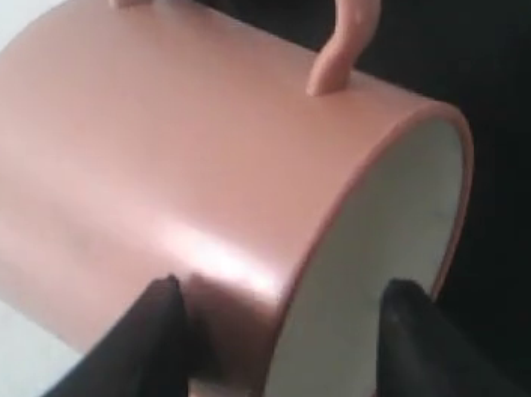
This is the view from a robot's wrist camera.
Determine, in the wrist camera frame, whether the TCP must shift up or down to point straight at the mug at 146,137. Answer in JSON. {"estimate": "up"}
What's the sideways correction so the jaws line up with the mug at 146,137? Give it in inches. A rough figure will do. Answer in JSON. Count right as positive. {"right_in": -1}
